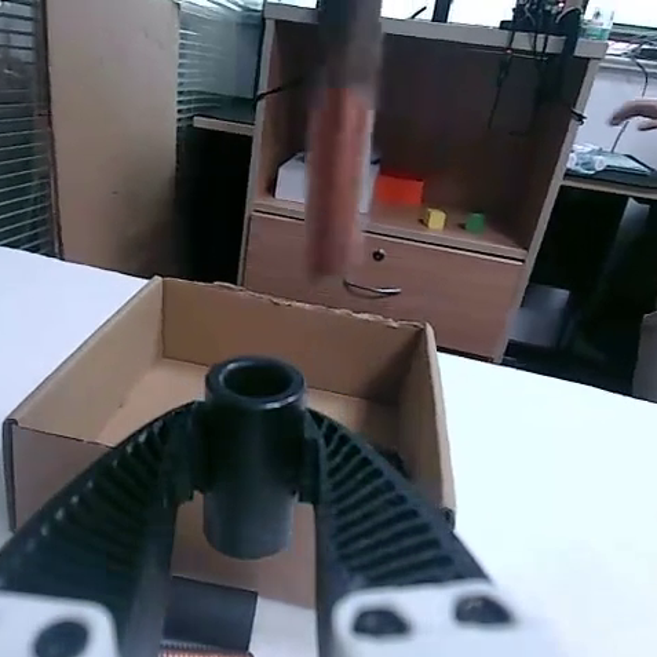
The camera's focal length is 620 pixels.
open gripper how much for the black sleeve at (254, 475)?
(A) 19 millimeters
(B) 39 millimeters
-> A
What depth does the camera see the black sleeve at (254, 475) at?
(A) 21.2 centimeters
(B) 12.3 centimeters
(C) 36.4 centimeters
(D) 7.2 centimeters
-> B
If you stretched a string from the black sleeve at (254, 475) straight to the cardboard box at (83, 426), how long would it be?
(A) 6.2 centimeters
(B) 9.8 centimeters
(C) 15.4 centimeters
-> C
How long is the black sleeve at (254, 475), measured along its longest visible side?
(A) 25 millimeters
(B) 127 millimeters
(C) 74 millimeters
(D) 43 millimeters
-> D
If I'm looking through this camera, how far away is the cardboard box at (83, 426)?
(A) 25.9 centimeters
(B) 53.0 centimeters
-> A
